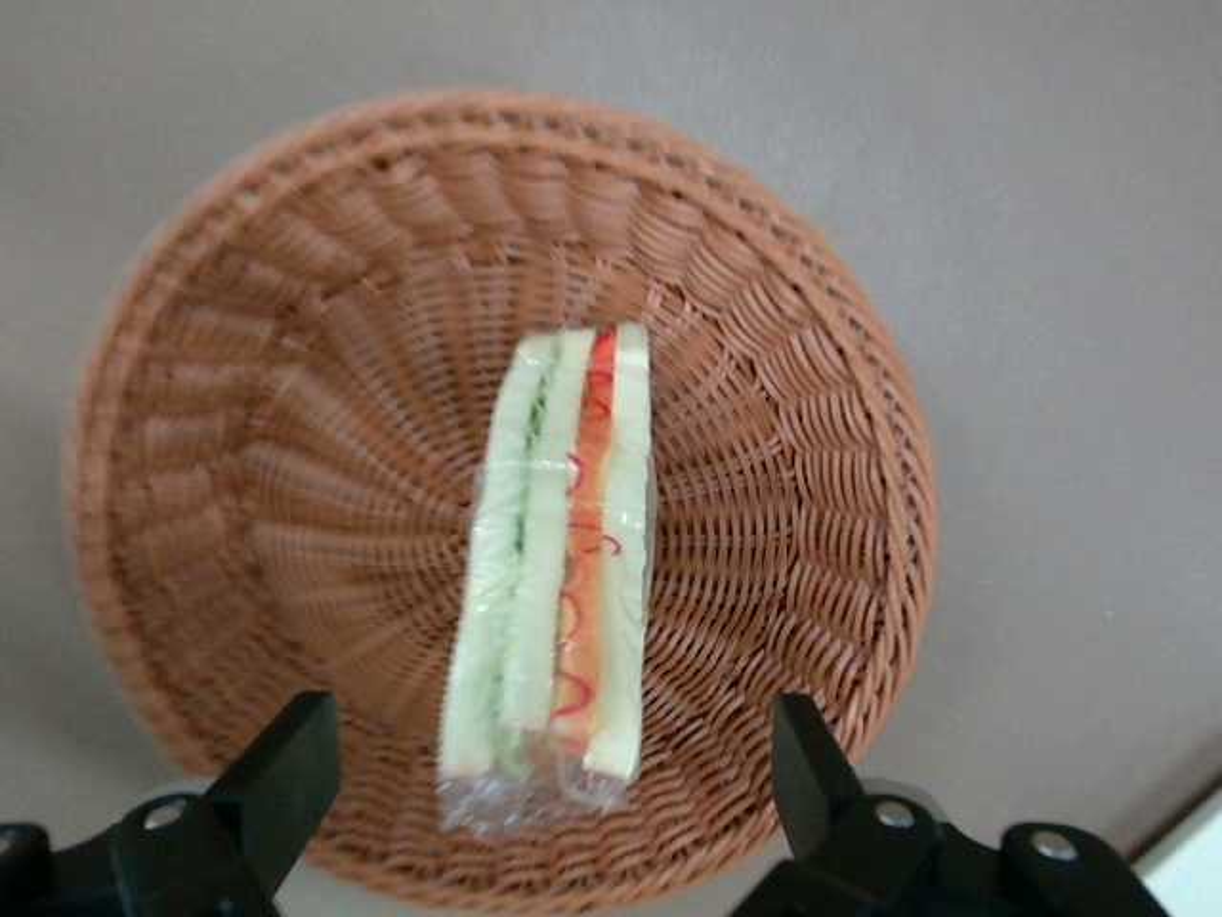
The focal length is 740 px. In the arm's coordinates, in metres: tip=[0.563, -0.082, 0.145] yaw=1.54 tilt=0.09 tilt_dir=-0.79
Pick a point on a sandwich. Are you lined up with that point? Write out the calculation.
Sandwich: pixel (558, 583)
Spot straight below the gripper: (573, 653)
Gap right in the image ≈ -0.005 m
Gap up in the image ≈ 0.013 m
Image right, in the arm's axes = (cos(yaw), sin(yaw)) = (cos(1.54), sin(1.54)) = (0.031, 1.000)
Image up, in the arm's axes = (-sin(yaw), cos(yaw)) = (-1.000, 0.031)
Move = gap right × image right + gap up × image up = -0.005 × (0.031, 1.000) + 0.013 × (-1.000, 0.031) = (-0.013, -0.005) m
Goal = tip + move = (0.563, -0.082) + (-0.013, -0.005) = (0.550, -0.087) m
Length of the move = √((-0.013)² + (-0.005)²) = 0.014 m
Lined up (within 0.02 m)? 0.014 < 0.02, so yes
